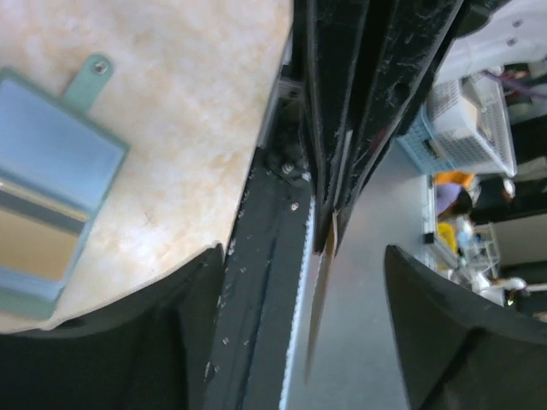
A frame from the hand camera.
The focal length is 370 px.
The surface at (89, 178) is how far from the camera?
310 mm from the camera.
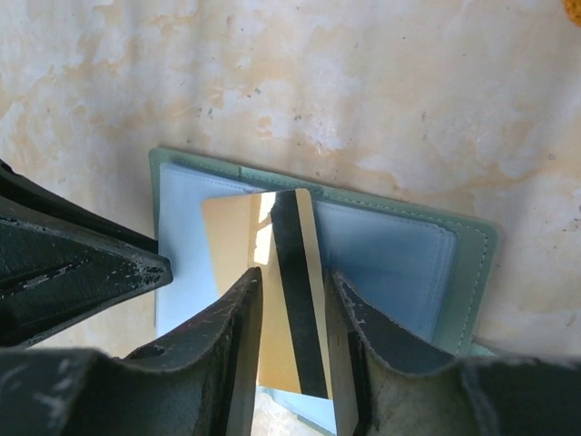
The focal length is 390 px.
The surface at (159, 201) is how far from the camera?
208 mm from the camera.
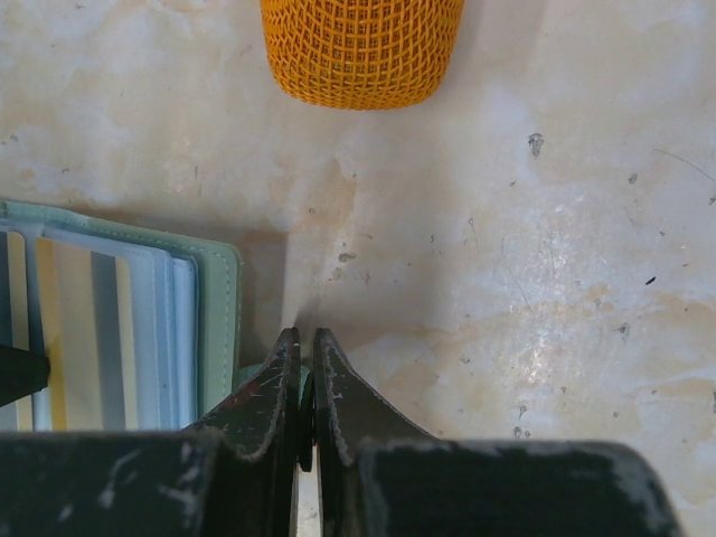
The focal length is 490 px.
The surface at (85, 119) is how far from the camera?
150 mm from the camera.
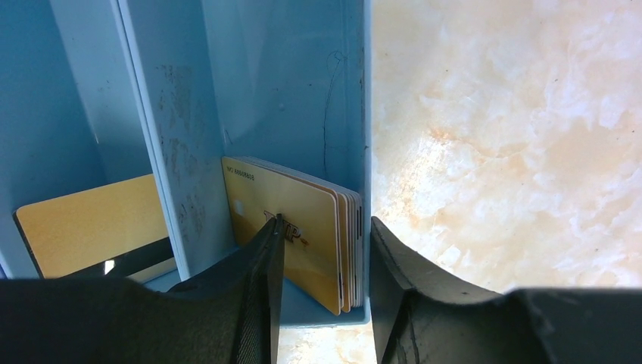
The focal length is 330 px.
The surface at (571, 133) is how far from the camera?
198 mm from the camera.
